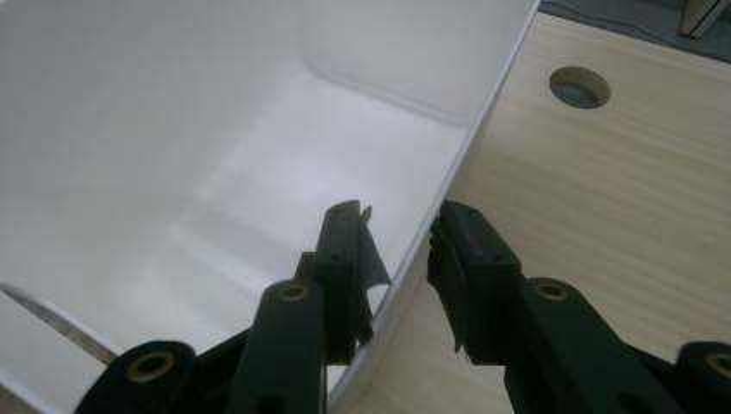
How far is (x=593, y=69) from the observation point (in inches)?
12.72

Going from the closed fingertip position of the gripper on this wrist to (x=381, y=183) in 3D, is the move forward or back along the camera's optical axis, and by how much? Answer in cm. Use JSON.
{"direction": "forward", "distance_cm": 15.9}

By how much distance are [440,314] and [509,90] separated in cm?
20.0

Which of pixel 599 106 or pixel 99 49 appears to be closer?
pixel 99 49

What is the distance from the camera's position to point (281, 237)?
0.821ft

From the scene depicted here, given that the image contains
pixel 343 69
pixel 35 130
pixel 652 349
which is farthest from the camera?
pixel 343 69

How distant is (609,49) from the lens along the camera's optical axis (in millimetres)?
335

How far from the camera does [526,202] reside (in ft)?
0.862

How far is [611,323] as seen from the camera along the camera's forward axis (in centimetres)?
22.2

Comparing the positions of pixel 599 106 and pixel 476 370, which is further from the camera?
pixel 599 106

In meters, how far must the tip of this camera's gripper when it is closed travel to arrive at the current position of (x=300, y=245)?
0.145

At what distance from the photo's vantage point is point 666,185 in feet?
0.874

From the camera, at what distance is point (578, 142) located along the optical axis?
0.940 feet

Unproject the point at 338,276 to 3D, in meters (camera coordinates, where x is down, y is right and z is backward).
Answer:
(0.014, -0.005, -0.075)

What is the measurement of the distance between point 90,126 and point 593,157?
33.6cm

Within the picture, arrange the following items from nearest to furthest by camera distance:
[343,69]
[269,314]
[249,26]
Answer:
[269,314], [249,26], [343,69]

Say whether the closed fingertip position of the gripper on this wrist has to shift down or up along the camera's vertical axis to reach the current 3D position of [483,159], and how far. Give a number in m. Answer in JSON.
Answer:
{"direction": "up", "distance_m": 0.042}

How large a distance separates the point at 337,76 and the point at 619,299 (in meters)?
0.262

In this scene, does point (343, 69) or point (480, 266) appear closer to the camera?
point (480, 266)

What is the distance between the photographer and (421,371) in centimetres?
21.1

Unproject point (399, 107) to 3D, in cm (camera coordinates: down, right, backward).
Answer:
(-8.0, 2.8, -30.5)

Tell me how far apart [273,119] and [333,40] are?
81 millimetres

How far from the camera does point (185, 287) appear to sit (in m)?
0.235

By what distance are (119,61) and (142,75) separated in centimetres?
1.4

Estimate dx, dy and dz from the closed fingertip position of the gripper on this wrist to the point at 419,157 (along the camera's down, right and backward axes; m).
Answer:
(-0.043, 0.032, -0.168)

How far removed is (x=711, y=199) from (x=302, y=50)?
12.82 inches

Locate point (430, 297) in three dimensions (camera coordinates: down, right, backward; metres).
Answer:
(0.056, 0.040, -0.232)
